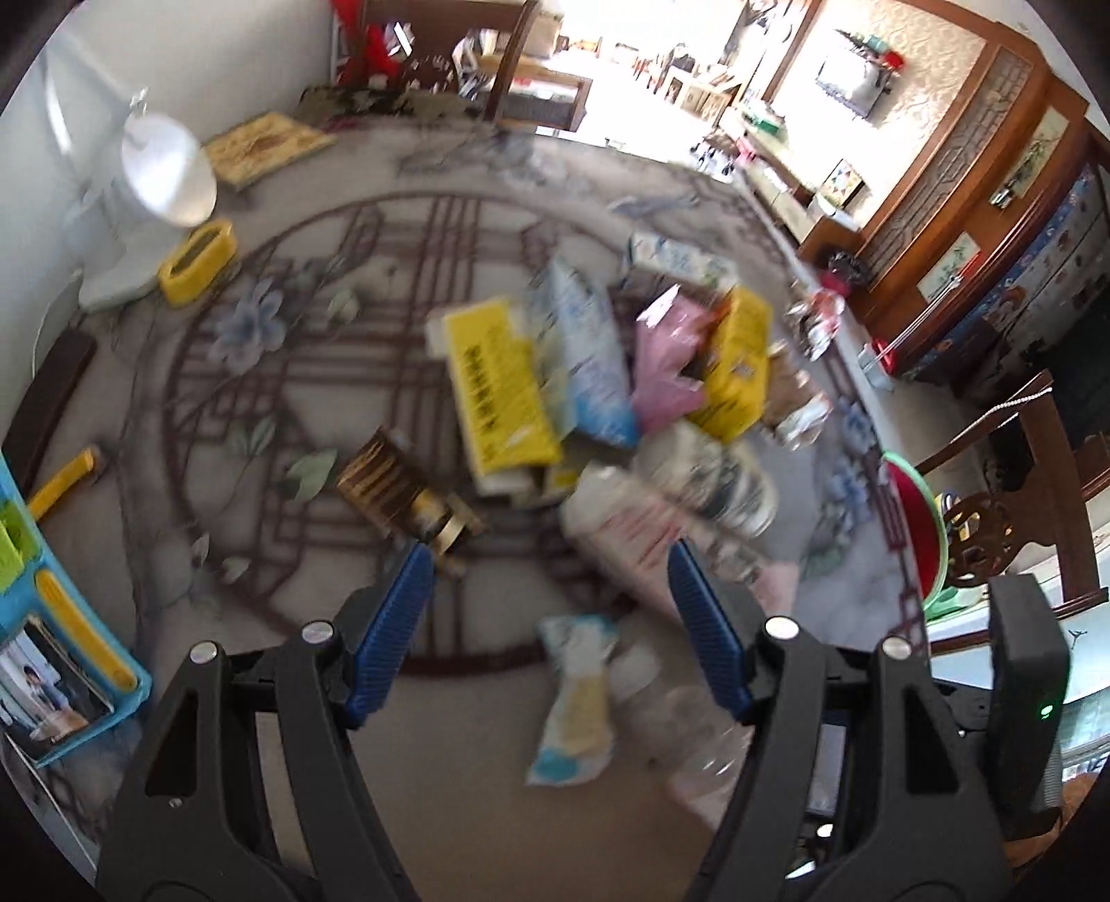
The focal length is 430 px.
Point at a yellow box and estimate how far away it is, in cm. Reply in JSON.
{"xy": [739, 364], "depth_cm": 27.2}
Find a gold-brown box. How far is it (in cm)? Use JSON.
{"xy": [403, 492], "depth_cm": 21.6}
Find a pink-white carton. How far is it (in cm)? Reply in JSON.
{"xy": [639, 541], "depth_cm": 19.5}
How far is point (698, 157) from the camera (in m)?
2.629
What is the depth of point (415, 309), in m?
0.301
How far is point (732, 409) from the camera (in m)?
0.260
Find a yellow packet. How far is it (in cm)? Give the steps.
Location: (497, 388)
Edge pixels: (456, 412), (539, 385)
Apparent size = √((539 − 456)² + (412 − 385)²) = 87 px
Actual size ≈ 4.7 cm
Distance = focal length × actual size ÷ apparent size = 430 × 4.7 ÷ 87 = 23.2 cm
